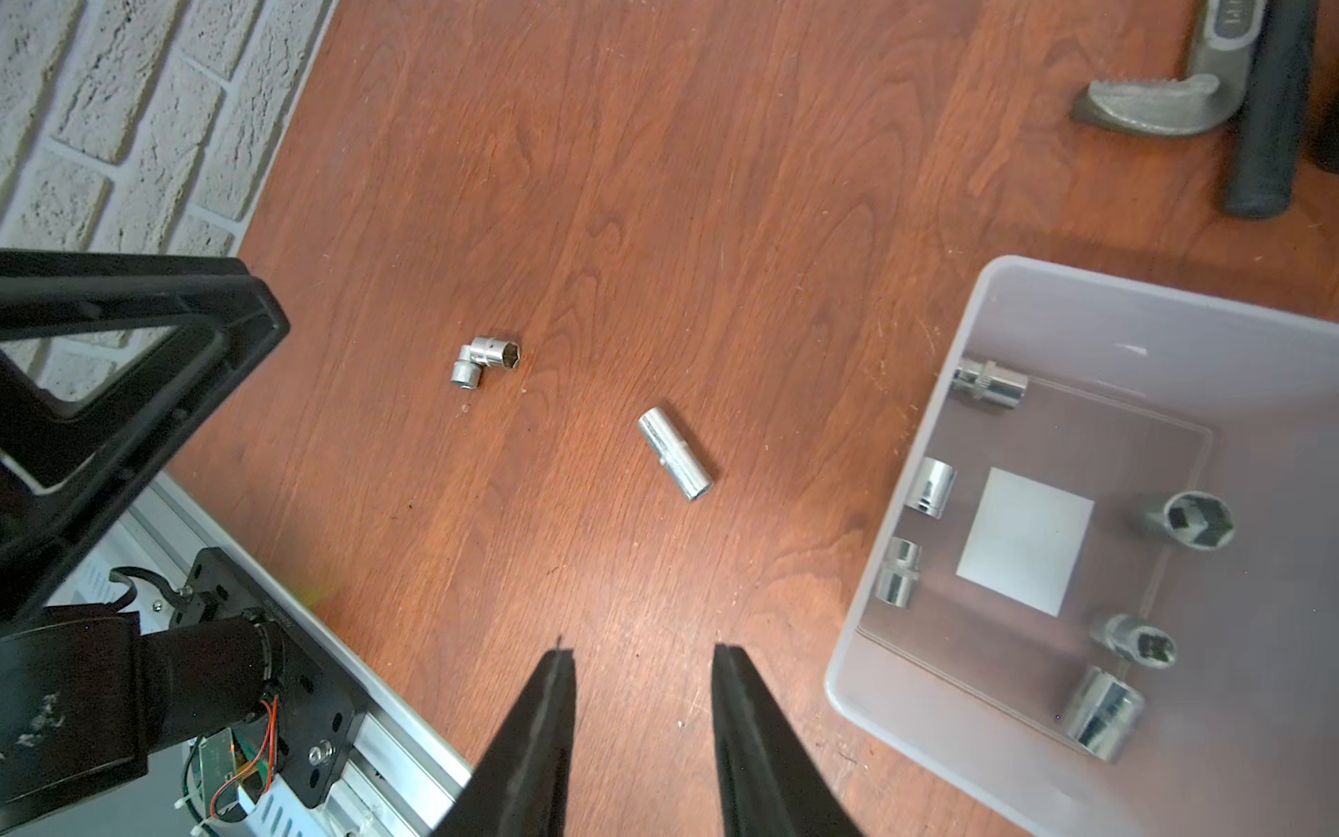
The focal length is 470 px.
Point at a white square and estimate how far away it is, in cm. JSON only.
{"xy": [1025, 538], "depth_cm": 19.2}
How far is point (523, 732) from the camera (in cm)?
7.1
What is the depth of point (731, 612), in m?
0.230
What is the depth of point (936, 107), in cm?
23.5
